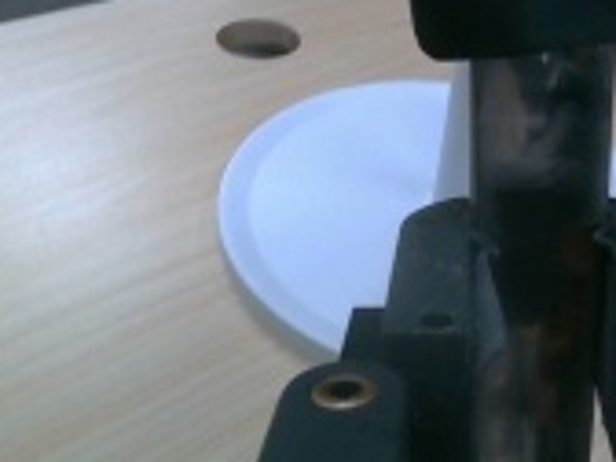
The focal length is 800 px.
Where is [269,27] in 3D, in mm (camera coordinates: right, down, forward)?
(-22, -127, 508)

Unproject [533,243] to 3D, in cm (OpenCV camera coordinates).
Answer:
(2.6, 0.2, 9.0)

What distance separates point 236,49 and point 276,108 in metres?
0.07

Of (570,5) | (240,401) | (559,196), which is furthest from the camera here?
(240,401)

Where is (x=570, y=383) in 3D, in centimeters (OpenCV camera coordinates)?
(3.1, 1.8, 9.2)

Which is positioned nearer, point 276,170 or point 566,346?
point 566,346

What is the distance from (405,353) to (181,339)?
25.0 centimetres

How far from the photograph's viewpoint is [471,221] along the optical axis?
3.71 inches

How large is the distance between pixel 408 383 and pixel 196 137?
0.35m

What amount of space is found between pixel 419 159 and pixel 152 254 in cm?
13.3

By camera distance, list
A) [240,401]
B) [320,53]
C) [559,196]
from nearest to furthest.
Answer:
[559,196]
[240,401]
[320,53]

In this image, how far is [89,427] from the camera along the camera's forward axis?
0.29m

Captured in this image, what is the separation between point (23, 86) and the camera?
0.45 meters

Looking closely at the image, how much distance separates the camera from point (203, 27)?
503mm

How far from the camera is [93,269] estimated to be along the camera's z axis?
346mm

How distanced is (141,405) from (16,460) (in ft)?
0.13

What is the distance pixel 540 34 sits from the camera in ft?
0.21

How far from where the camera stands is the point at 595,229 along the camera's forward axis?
9.1 cm

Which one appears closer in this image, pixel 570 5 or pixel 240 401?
pixel 570 5

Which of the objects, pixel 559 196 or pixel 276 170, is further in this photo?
pixel 276 170

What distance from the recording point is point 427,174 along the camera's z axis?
15.03 inches

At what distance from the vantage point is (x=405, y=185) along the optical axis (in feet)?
1.23
